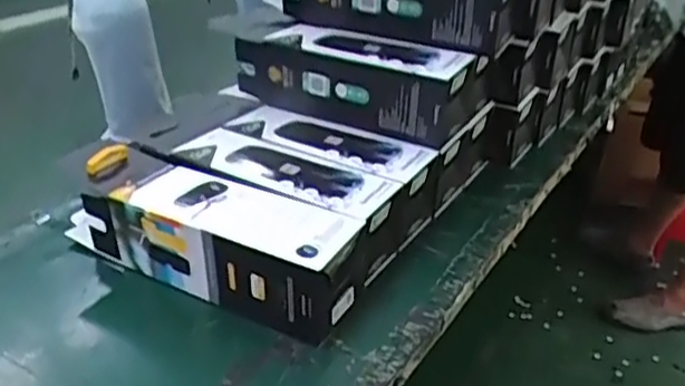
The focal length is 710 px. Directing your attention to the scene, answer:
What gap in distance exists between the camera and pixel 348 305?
56.8 centimetres

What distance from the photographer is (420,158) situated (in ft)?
2.21

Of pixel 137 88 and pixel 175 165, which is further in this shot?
pixel 137 88

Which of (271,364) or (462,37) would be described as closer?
(271,364)

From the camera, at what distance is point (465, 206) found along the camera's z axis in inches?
28.97

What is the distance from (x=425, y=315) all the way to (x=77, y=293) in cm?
29.4

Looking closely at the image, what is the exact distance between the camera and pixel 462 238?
684 mm

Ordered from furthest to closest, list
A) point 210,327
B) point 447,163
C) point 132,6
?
point 132,6 → point 447,163 → point 210,327

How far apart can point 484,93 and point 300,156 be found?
0.791ft

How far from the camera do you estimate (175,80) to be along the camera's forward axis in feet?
4.13

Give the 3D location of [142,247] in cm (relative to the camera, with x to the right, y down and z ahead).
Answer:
(-17.0, 4.6, 60.3)

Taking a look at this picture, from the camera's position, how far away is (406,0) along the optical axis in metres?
0.74

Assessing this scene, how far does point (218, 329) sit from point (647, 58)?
0.95 m

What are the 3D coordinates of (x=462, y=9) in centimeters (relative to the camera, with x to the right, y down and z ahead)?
(12.4, -19.0, 73.6)

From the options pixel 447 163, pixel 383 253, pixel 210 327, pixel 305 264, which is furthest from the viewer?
pixel 447 163

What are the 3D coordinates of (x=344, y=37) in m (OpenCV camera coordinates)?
(0.002, -0.168, 0.769)

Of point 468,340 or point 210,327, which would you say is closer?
point 210,327

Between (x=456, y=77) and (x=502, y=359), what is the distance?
1.11 m

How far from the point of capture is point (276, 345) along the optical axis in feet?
1.78

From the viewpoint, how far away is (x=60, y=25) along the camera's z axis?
0.88 m

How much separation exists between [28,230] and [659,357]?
1.50 m

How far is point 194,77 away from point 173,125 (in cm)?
46.2

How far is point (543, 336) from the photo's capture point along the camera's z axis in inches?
70.23
